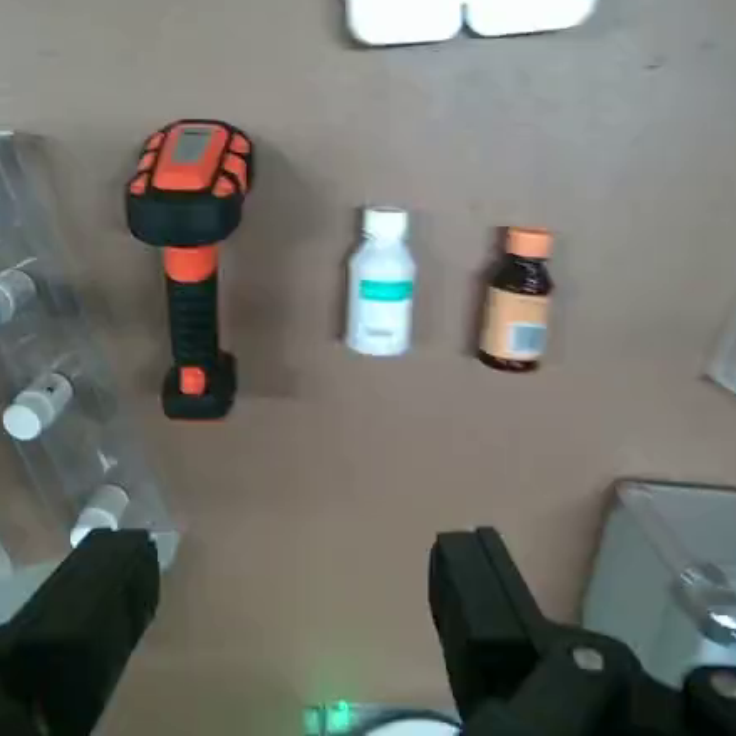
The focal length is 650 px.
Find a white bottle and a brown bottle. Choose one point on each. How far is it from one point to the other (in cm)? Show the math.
White bottle: pixel (378, 280), depth ≈ 44.1 cm
Brown bottle: pixel (515, 297), depth ≈ 44.8 cm
Gap in the image plane ≈ 9.6 cm
Depth gap = 44.8 − 44.1 = 0.7 cm
Total distance = √(gap in the image plane² + depth gap²) = √(9.6² + 0.7²) = 9.6 cm
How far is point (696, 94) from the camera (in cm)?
43.8
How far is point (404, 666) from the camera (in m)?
0.618
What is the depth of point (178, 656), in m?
0.612
